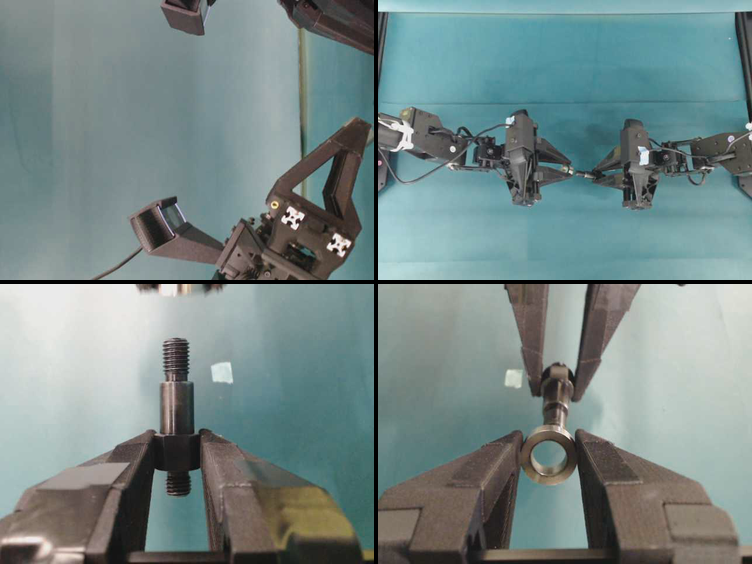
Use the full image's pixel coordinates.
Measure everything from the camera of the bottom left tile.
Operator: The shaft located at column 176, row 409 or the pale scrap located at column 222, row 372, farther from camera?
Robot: The pale scrap
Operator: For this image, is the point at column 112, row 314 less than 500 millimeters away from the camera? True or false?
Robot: True
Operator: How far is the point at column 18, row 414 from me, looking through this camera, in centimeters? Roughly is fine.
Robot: 20 centimeters
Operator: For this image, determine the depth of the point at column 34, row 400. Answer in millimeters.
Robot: 201 millimeters
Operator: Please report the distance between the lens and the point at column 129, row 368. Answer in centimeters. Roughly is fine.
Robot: 20 centimeters
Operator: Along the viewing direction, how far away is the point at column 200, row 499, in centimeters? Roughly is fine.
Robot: 18 centimeters
